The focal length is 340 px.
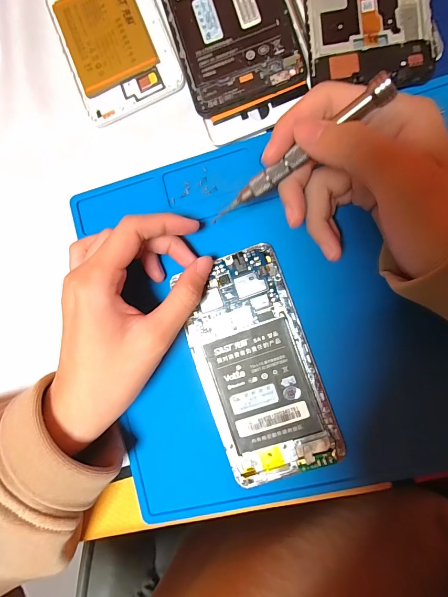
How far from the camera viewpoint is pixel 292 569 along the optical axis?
0.790 feet

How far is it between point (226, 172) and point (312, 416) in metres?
0.164

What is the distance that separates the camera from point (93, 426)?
18.8cm

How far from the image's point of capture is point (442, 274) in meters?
0.146

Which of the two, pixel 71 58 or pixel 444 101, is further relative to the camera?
pixel 71 58

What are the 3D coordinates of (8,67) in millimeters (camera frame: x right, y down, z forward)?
(-157, -169, 246)

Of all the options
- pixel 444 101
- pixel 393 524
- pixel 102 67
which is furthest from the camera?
pixel 393 524

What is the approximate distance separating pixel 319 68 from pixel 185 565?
39.1 centimetres

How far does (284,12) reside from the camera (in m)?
0.211

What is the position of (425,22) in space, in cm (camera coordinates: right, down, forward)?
(11.9, -16.3, 19.9)

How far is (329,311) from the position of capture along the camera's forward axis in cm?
21.4

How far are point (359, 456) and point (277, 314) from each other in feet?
0.333

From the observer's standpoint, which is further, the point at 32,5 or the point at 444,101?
the point at 32,5

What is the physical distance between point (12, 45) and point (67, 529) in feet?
1.059

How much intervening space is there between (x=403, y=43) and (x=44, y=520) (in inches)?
13.15

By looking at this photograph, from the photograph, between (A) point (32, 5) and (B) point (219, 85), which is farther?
(A) point (32, 5)

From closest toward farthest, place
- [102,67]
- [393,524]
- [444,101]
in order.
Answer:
1. [444,101]
2. [102,67]
3. [393,524]

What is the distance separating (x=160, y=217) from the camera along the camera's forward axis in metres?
0.192

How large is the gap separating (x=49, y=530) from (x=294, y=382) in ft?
0.510

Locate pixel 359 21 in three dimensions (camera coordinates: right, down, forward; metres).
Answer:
(0.083, -0.169, 0.205)

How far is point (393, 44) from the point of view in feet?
0.660

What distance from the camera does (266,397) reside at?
211 mm

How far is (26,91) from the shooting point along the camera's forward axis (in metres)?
0.244
